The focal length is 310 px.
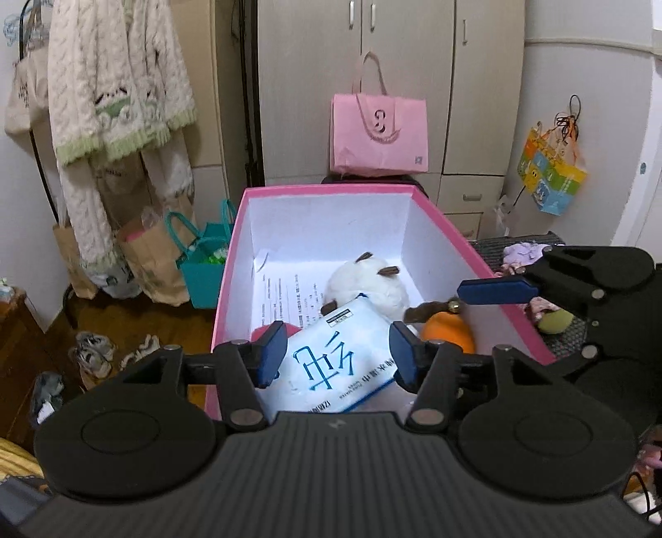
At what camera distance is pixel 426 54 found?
2.874ft

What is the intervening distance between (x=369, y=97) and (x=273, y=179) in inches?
17.49

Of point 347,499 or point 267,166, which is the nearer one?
point 347,499

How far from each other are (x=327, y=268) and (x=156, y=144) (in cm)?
78.2

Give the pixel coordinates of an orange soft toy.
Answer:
[449,331]

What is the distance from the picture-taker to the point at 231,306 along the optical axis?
0.213m

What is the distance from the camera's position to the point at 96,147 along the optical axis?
0.534 meters

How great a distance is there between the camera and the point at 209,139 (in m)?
1.058

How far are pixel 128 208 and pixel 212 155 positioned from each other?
46.0 cm

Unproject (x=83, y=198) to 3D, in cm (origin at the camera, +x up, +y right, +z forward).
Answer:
(15.2, -66.0, 60.3)

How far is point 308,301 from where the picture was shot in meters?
0.342

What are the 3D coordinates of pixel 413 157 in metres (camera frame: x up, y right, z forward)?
(0.321, 0.257, 0.941)

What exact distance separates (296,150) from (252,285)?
2.602 feet

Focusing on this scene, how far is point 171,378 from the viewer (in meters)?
0.073

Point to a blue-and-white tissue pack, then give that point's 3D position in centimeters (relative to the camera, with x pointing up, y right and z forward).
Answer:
(335, 360), at (-7.6, 0.1, 21.7)

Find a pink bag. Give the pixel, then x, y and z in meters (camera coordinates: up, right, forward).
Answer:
[378, 133], at (0.391, 0.141, 0.920)

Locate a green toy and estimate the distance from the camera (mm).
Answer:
(556, 321), 283 mm

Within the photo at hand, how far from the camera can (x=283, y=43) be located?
809 mm

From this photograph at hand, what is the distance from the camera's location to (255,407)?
64 mm

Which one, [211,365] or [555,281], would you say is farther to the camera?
[555,281]

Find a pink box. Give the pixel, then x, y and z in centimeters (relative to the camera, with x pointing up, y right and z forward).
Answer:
[231,265], at (-0.7, -7.9, 23.0)

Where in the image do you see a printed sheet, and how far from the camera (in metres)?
[285, 298], 0.345 metres

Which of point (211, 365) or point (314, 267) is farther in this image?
point (314, 267)
